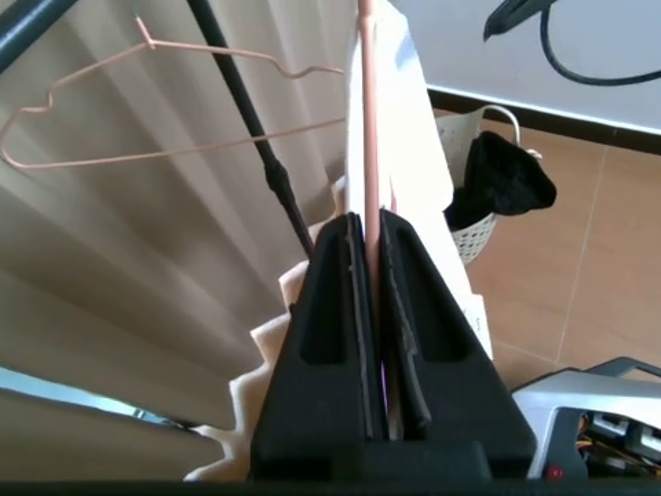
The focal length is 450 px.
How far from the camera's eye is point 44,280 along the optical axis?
630 mm

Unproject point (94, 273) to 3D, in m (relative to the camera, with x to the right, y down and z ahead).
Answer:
(-0.369, 0.040, 0.702)

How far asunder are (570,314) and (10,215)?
135.7cm

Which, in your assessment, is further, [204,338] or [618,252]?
[618,252]

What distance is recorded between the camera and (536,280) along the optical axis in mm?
1385

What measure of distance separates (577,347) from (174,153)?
1.171 metres

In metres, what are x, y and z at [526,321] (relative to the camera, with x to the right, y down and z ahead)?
(0.584, 0.219, 1.331)

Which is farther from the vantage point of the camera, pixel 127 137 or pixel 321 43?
pixel 321 43

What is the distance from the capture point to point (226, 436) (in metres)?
1.299

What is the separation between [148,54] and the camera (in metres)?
0.675

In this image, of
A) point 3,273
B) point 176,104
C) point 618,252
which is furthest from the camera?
point 618,252

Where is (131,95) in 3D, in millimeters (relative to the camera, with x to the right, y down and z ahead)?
(-297, -228, 669)

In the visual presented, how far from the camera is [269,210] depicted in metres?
1.190

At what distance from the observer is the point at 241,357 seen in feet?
4.173

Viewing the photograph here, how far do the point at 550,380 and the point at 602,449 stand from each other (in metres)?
0.223

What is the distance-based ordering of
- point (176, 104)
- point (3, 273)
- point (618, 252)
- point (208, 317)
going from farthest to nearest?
point (618, 252)
point (208, 317)
point (176, 104)
point (3, 273)

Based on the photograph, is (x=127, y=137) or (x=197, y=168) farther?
(x=197, y=168)

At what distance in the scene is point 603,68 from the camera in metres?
1.335

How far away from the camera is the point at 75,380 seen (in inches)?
27.76

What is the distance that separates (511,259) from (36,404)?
1292mm

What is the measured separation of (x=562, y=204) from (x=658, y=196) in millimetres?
288

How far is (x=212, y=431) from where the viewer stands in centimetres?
123.5

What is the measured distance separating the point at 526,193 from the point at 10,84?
1.064 meters
